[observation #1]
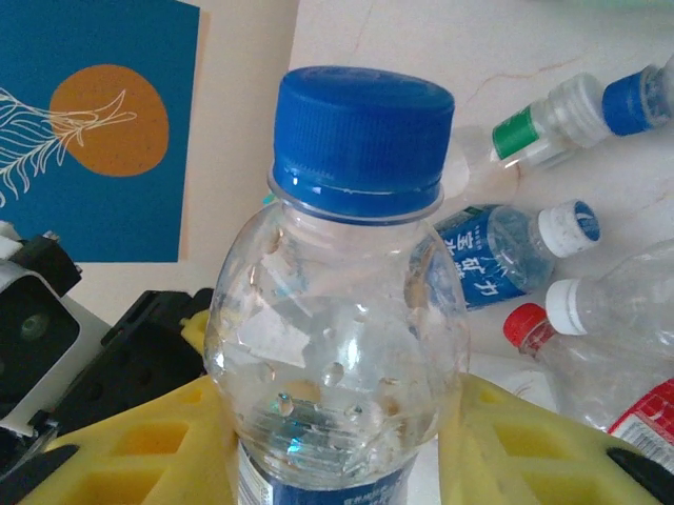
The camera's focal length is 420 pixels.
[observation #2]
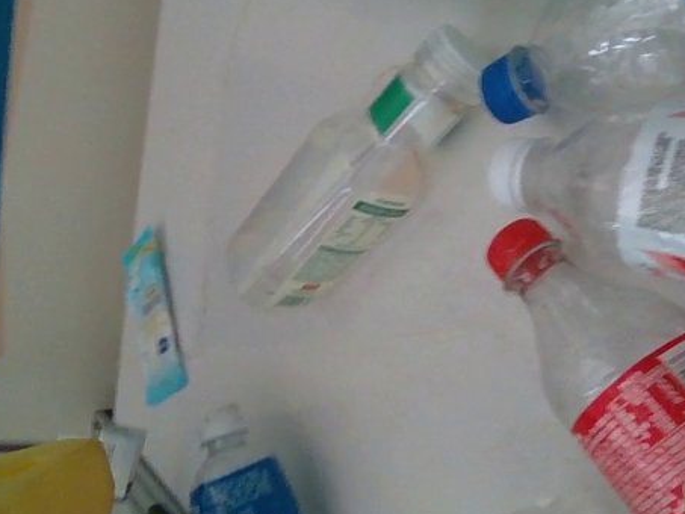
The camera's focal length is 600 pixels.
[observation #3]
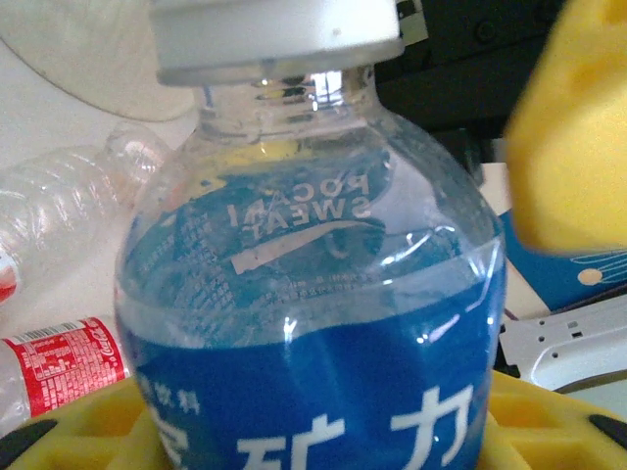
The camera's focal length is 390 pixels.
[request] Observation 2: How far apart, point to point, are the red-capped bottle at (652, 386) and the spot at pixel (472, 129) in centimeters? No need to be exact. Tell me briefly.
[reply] roughly 18 cm
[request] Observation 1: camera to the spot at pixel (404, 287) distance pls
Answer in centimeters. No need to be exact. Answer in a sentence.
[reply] The depth is 7 cm.
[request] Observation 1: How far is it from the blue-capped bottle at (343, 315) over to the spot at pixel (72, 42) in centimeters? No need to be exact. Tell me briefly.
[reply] Looks like 68 cm.
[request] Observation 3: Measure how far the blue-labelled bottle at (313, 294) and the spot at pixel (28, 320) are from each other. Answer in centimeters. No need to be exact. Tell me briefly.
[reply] Close to 28 cm.
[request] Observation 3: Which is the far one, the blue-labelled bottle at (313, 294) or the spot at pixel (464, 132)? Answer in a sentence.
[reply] The farther one is the spot at pixel (464, 132).
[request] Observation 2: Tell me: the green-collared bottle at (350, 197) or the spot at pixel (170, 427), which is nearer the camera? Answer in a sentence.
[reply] Pretty sure it's the green-collared bottle at (350, 197).
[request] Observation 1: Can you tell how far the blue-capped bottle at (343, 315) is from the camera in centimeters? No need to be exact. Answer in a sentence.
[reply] That's 7 cm.
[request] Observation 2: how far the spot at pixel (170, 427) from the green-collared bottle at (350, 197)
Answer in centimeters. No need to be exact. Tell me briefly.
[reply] Looks like 40 cm.
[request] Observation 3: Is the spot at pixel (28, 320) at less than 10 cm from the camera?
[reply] No
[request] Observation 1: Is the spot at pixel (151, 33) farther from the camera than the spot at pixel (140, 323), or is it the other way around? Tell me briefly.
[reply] The spot at pixel (151, 33), by depth.
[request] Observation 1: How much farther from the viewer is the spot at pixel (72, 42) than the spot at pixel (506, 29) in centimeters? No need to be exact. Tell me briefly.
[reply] by 24 cm
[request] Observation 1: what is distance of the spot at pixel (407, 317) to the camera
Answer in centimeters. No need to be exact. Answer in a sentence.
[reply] Its depth is about 7 cm.
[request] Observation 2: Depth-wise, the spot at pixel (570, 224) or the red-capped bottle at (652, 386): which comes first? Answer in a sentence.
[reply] The nearer one is the red-capped bottle at (652, 386).
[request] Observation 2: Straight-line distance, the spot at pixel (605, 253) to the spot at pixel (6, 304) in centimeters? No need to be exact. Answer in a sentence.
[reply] I'd say 70 cm.
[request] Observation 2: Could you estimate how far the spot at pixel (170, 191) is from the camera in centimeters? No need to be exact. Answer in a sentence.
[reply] The camera is 64 cm from the spot at pixel (170, 191).
